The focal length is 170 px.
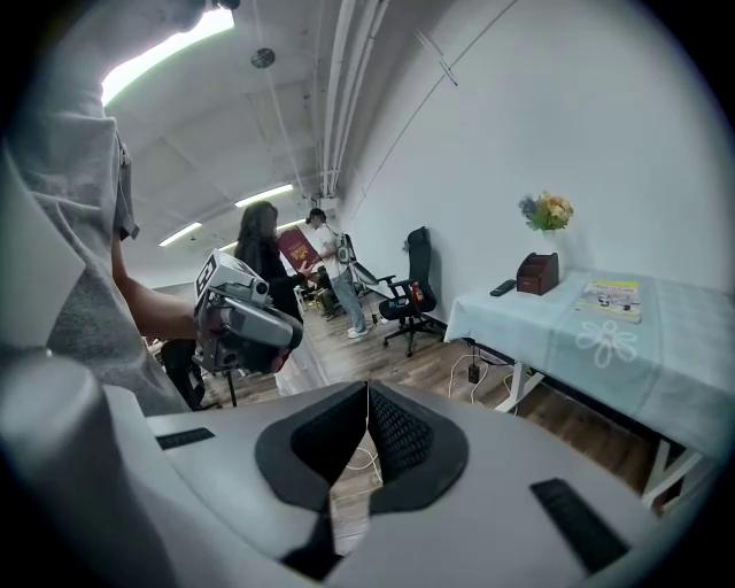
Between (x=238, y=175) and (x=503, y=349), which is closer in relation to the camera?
(x=503, y=349)

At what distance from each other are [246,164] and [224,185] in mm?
727

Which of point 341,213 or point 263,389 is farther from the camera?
point 341,213

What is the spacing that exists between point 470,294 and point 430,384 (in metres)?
0.89

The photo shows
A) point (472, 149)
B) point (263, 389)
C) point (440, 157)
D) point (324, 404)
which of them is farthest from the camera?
point (263, 389)

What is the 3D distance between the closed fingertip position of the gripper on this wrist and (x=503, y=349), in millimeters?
584

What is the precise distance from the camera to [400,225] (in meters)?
2.13

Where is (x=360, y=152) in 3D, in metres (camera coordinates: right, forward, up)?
(-0.145, 2.450, 2.462)

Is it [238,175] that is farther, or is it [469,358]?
[238,175]

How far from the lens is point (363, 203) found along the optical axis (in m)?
3.17

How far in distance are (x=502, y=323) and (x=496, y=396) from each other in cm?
80.7

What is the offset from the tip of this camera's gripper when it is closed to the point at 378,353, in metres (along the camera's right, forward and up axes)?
(0.114, 1.741, -0.561)

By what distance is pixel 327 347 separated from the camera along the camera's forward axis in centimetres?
229.8

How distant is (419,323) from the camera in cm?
193.9

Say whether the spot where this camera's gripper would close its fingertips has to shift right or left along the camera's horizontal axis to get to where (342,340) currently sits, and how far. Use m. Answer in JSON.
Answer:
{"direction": "left", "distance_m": 0.354}

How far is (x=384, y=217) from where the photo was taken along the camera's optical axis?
2.51 meters

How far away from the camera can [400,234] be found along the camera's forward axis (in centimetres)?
221.9

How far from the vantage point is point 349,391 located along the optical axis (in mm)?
95

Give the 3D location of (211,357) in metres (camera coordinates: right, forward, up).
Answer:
(-0.199, 0.170, -0.077)

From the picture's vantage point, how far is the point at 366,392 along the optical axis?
0.10m

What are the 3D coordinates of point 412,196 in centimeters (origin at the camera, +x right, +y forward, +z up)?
(46.9, 166.6, 106.3)

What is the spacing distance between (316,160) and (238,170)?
5.224ft

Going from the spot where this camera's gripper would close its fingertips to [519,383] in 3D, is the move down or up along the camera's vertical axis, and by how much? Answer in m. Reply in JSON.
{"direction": "down", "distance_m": 0.402}

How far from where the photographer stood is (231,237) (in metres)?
4.42

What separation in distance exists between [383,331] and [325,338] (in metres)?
0.93

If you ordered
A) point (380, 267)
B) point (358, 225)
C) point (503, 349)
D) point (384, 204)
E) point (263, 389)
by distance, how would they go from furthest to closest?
point (358, 225) → point (380, 267) → point (384, 204) → point (263, 389) → point (503, 349)

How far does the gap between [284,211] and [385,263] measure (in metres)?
3.38
